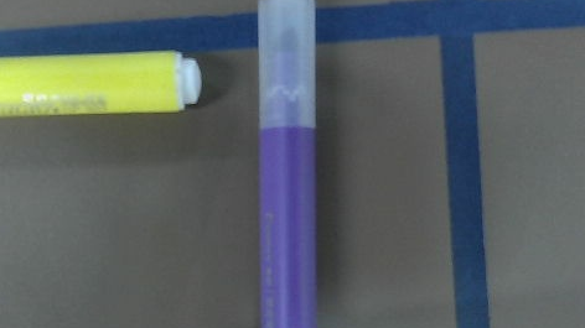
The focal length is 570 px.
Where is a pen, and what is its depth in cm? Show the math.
Pixel: (288, 287)
Edges: (259, 235), (315, 235)
Span in pixels = 315 − 259 = 56 px
Physical span ≈ 1.5 cm
Depth = focal length × physical span ÷ span in pixels = 570 × 1.5 ÷ 56 = 15.3 cm
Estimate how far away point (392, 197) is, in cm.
16.8
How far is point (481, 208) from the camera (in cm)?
16.9
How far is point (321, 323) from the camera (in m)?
0.17
